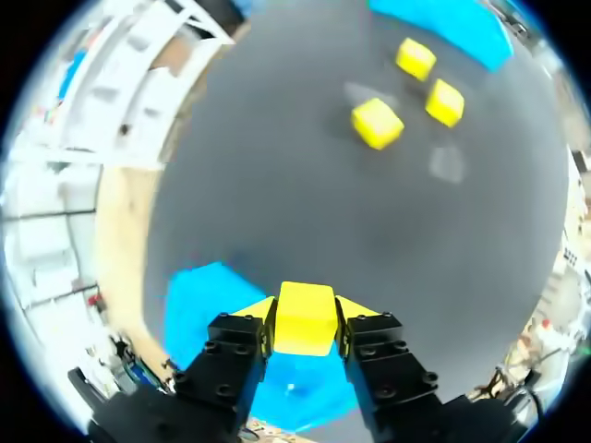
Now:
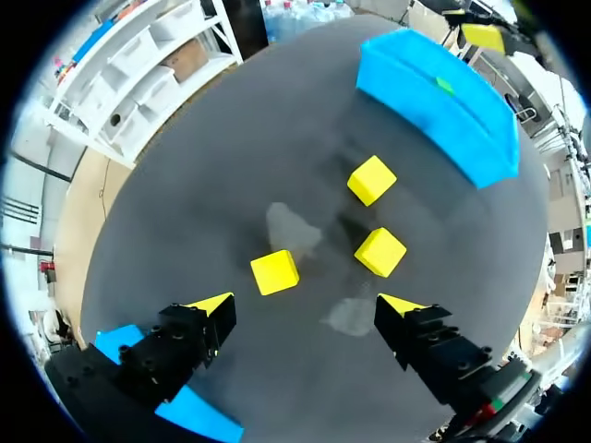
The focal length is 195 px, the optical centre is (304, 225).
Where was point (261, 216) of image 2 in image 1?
[343, 96]
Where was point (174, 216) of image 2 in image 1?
[251, 124]
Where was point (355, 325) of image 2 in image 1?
[451, 171]
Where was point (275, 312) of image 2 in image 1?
[384, 170]
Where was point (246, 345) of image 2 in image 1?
[363, 219]
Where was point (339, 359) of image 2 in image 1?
[450, 211]
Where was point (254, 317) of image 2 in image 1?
[366, 182]
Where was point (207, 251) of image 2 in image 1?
[300, 136]
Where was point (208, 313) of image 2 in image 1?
on the gripper
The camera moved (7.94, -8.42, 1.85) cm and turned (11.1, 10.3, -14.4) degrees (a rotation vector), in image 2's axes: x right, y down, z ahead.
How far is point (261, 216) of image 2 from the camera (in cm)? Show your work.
Match in image 1: (343, 96)
Lens distortion: too large to triangulate
Estimated depth ≈ 18.5 cm
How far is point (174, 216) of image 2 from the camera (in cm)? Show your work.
Match in image 1: (251, 124)
Lens distortion: too large to triangulate
Estimated depth ≈ 18.8 cm
